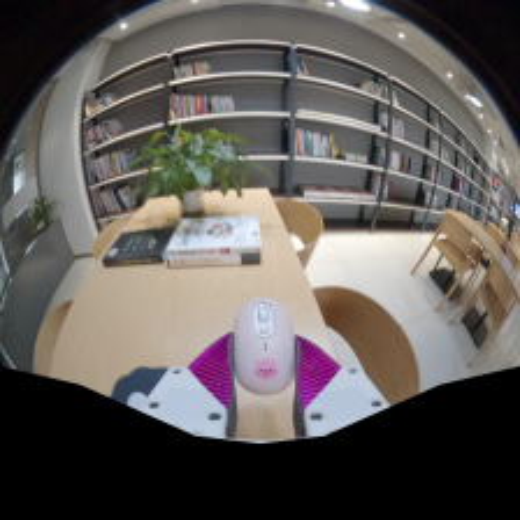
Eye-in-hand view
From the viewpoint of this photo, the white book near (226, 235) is 58.4 cm away.
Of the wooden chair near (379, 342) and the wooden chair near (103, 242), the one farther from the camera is the wooden chair near (103, 242).
